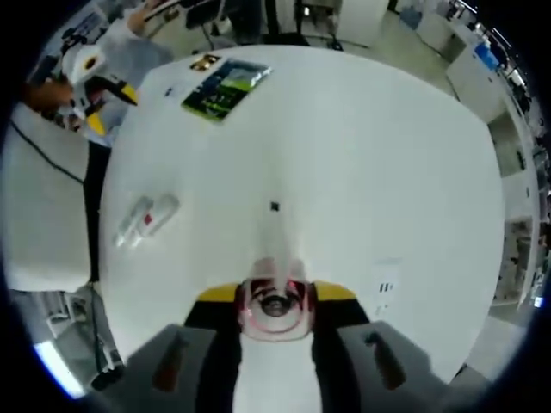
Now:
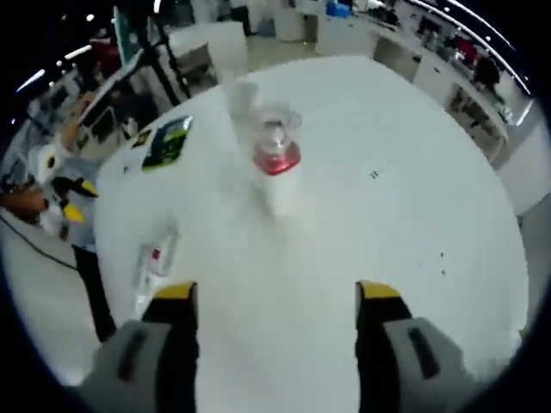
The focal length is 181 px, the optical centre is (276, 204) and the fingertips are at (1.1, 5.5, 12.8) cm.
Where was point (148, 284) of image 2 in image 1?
[132, 236]
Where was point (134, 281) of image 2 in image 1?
[123, 224]
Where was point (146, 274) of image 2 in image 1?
[134, 228]
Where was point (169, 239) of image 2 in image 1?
[166, 213]
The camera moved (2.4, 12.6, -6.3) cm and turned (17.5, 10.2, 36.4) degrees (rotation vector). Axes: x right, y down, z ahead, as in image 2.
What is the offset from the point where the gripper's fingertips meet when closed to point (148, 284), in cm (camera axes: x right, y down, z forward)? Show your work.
Same point in image 1: (132, 236)
Lens distortion: too large to triangulate
Depth by eye ≈ 20.5 cm
Right of the camera ≈ -19.6 cm
Down from the camera ≈ 12.3 cm
From the fingertips = (right, down, depth) − fingertips = (-19.6, 12.3, 20.5) − (1.1, 5.5, 12.8) = (-20.7, 6.8, 7.7) cm
Is that point where the fingertips would close? no
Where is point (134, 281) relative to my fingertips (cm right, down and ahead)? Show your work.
Same point in image 1: (123, 224)
Lens distortion: too large to triangulate
Depth by eye ≈ 20.3 cm
Right of the camera ≈ -22.8 cm
Down from the camera ≈ 12.5 cm
From the fingertips = (right, down, depth) − fingertips = (-22.8, 12.5, 20.3) − (1.1, 5.5, 12.8) = (-23.9, 7.0, 7.5) cm
Is that point where the fingertips would close? no
